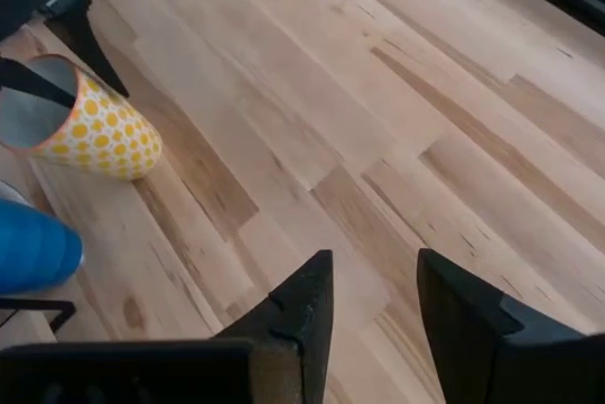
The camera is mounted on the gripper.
What two moves in the plane perpendicular to the gripper's axis would put the TCP in line with the yellow-dotted mug seen at (96, 138)?

left by 21.6 centimetres / up by 0.0 centimetres

Please report the distance between the fingertips and the blue mug seen at (29, 245).

approximately 34.0 centimetres

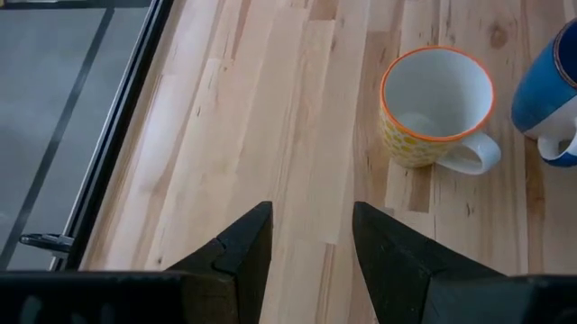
What two moves in the plane perpendicular to the gripper's axis would put the TCP in line with the blue mug seen at (544, 115)?

right by 21.2 centimetres / up by 0.9 centimetres

Please report the distance between the fingertips and the orange lip seen at (453, 138).

approximately 16.0 centimetres

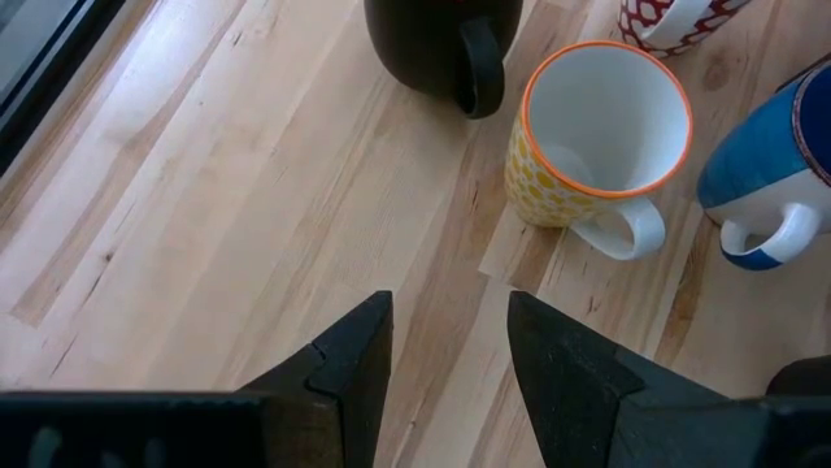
What two moves in the plane perpendicular to the gripper's axis would put the TCP in line with the yellow-rimmed patterned mug seen at (601, 135)?

right by 10.8 centimetres / up by 2.5 centimetres

Please report the distance between the fingertips and the red-patterned white mug seen at (665, 25).

approximately 25.7 centimetres

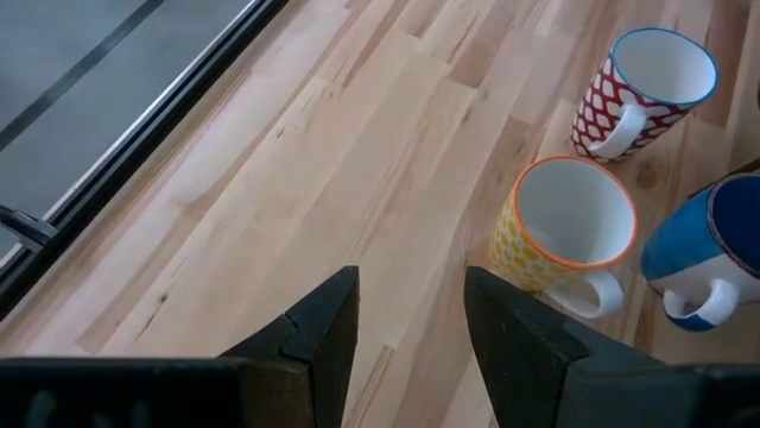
What two moves in the plane perpendicular to the gripper's axis would put the TCP in line with the red-and-white patterned mug seen at (656, 79)?

right by 23.2 centimetres / up by 5.6 centimetres

Please report the distance between the fingertips and the blue mug seen at (701, 256).

approximately 26.8 centimetres

